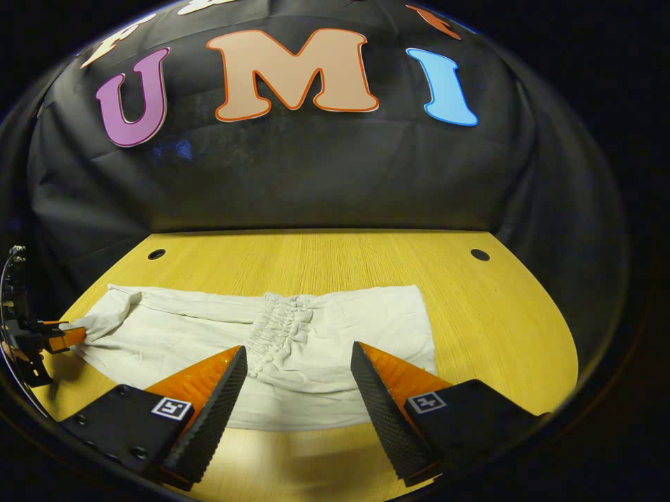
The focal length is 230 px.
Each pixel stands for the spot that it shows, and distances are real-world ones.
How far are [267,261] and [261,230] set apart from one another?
17.5 centimetres

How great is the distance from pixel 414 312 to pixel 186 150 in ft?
1.971

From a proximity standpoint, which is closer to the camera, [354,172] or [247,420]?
[247,420]

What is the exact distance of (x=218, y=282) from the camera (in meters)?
0.401

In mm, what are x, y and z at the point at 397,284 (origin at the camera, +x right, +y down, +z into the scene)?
(123, 71, 416)

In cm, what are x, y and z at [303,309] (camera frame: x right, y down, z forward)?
(-4.2, 9.5, 30.5)

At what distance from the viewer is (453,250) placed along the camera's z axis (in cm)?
52.3

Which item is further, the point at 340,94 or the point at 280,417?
the point at 340,94

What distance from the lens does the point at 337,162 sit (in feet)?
1.589

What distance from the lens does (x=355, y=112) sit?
16.29 inches

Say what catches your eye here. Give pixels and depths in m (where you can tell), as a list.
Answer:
- wooden table (495,335)
- gathered elastic waist (283,317): 0.268 m

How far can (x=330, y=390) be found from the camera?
19.3 centimetres

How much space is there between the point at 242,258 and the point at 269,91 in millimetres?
443

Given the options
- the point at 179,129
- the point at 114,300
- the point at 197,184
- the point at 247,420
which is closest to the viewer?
the point at 247,420

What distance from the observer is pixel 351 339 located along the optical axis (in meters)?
0.268

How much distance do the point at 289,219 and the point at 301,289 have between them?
0.255m

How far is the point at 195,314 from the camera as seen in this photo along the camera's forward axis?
29.0cm

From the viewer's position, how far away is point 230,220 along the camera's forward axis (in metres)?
0.556
